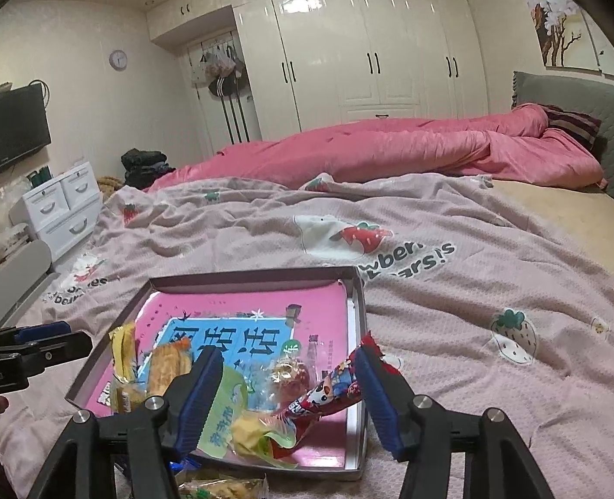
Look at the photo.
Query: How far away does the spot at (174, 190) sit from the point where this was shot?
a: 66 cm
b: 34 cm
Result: a
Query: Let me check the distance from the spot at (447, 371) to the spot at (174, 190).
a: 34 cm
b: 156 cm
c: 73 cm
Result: c
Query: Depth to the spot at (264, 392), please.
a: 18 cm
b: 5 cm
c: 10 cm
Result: a
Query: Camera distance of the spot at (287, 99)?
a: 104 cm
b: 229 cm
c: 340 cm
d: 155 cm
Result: b
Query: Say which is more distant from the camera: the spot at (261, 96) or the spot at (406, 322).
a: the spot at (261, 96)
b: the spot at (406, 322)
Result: a
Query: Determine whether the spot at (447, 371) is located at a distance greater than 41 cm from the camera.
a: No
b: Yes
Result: a
